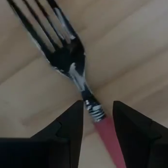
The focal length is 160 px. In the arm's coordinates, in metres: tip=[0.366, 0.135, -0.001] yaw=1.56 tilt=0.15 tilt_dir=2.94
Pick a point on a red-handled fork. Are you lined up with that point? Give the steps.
Red-handled fork: at (80, 85)
Spot straight below the gripper: (99, 107)
Error right in the picture ≈ -0.014 m
Error up in the picture ≈ 0.016 m
Picture right, in the arm's axes = (cos(yaw), sin(yaw)) = (cos(1.56), sin(1.56)) = (0.011, 1.000)
Picture up, in the arm's axes = (-sin(yaw), cos(yaw)) = (-1.000, 0.011)
Move = error right · picture right + error up · picture up = -0.014 · (0.011, 1.000) + 0.016 · (-1.000, 0.011) = (-0.016, -0.014) m
Target = tip + move = (0.366, 0.135) + (-0.016, -0.014) = (0.350, 0.121) m
Length of the move = √((-0.016)² + (-0.014)²) = 0.021 m
Lined up (within 0.02 m)? 0.021 ≥ 0.02, so no
